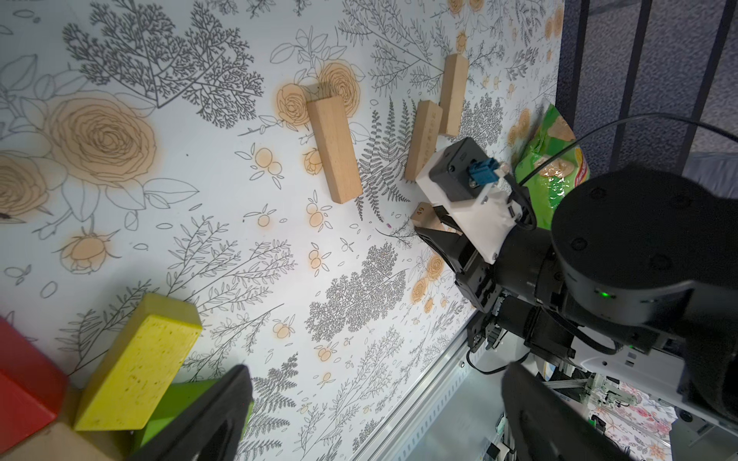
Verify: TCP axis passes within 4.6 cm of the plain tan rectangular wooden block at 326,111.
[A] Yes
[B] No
B
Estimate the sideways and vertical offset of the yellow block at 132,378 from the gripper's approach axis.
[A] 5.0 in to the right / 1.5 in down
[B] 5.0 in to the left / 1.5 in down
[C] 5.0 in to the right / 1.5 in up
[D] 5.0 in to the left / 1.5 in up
B
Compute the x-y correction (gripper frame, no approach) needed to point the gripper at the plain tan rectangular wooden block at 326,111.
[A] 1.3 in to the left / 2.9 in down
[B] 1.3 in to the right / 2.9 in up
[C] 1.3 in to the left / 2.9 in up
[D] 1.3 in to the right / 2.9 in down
C
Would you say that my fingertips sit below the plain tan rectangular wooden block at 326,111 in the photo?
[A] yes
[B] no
A
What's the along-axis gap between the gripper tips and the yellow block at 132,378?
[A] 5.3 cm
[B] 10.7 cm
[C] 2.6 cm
C
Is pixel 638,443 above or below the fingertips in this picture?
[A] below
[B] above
A
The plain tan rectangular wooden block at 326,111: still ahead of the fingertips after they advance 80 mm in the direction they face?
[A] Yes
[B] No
A
